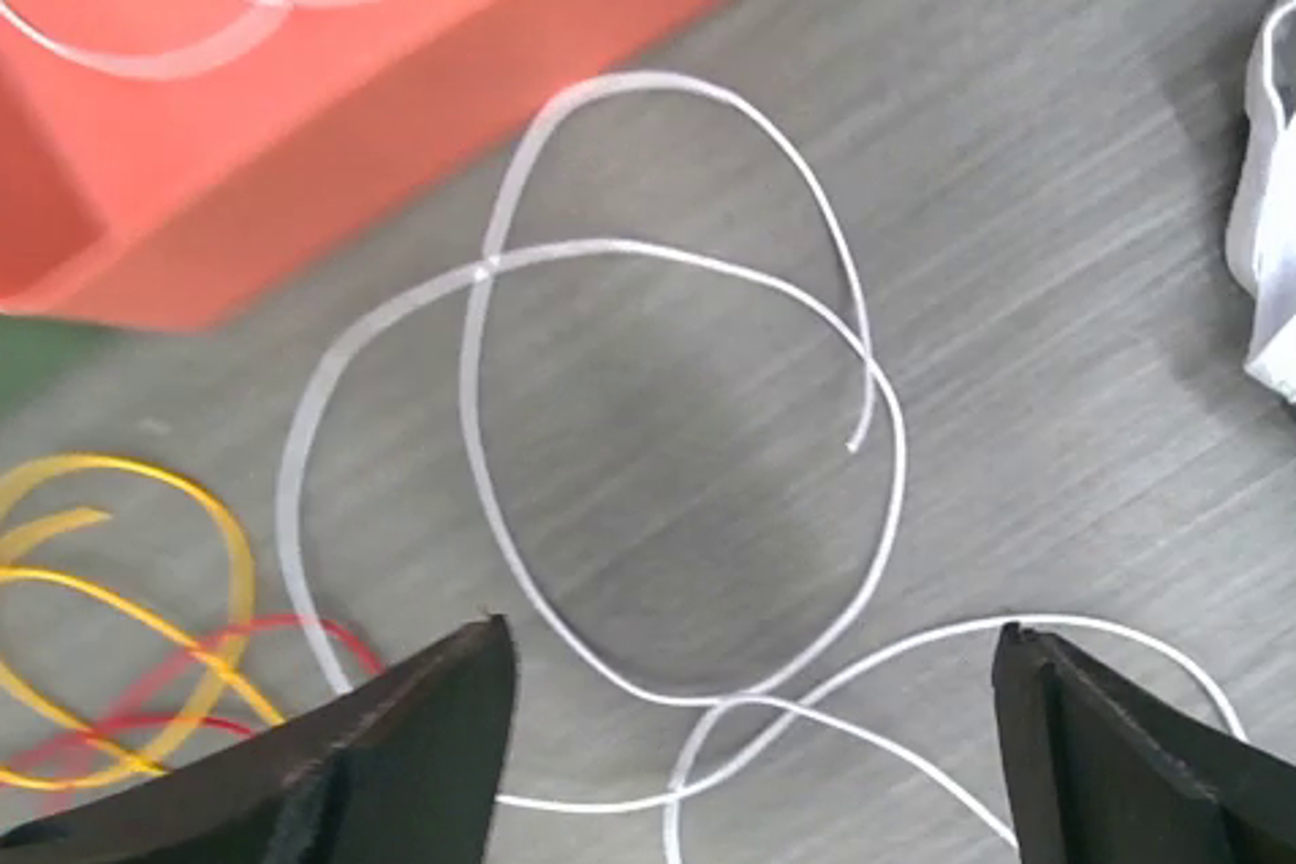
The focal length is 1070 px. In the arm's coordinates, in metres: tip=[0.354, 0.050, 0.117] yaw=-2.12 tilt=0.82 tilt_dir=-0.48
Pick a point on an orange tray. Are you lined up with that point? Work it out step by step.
Orange tray: at (69, 191)
Spot straight below the gripper: (796, 585)
Gap right in the image ≈ -0.168 m
Gap up in the image ≈ 0.091 m
Image right, in the arm's axes = (cos(yaw), sin(yaw)) = (cos(-2.12), sin(-2.12)) = (-0.522, -0.853)
Image up, in the arm's axes = (-sin(yaw), cos(yaw)) = (0.853, -0.522)
Move = gap right × image right + gap up × image up = -0.168 × (-0.522, -0.853) + 0.091 × (0.853, -0.522) = (0.165, 0.096) m
Goal = tip + move = (0.354, 0.050) + (0.165, 0.096) = (0.519, 0.146) m
Distance to move = √(0.165² + 0.096²) = 0.191 m
Lined up (within 0.02 m)? 0.191 ≥ 0.02, so no
